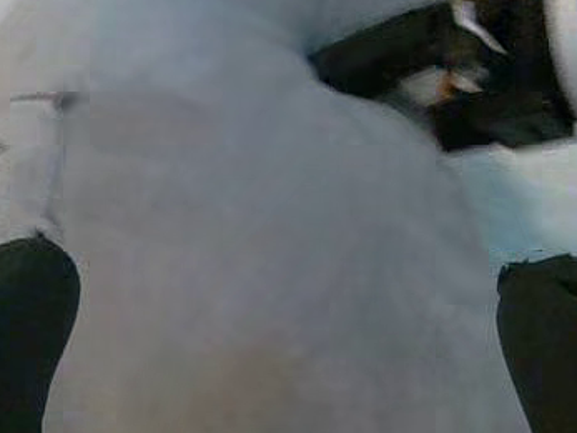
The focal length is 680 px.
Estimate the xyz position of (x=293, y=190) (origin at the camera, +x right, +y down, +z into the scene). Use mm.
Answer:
(1, -7, 206)

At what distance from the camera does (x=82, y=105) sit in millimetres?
223

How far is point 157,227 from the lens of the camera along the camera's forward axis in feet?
0.660

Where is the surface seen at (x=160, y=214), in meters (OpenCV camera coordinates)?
(-0.039, 0.000, 0.203)

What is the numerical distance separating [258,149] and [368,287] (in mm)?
54

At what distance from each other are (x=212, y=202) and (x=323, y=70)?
0.339 ft

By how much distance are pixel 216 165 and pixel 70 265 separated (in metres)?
0.111

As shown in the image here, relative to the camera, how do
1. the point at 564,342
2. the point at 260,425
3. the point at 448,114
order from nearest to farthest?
the point at 564,342 → the point at 260,425 → the point at 448,114

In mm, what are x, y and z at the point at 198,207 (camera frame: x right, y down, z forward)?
(-27, -2, 202)

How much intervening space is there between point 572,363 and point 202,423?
130 millimetres

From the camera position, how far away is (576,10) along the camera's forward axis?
23.6 cm

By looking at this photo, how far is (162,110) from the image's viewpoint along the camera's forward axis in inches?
8.52

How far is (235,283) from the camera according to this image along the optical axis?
19.4cm

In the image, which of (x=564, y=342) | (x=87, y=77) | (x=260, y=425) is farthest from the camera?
(x=87, y=77)

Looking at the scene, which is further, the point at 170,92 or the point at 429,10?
the point at 429,10

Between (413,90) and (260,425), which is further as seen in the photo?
(413,90)

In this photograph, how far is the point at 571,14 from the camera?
23.6 centimetres

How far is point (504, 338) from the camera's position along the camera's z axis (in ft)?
0.340

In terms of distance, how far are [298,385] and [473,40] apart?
0.145 m

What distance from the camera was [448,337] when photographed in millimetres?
197

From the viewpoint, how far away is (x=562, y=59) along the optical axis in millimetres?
238

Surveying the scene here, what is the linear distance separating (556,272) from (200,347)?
119mm

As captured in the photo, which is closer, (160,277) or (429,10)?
(160,277)
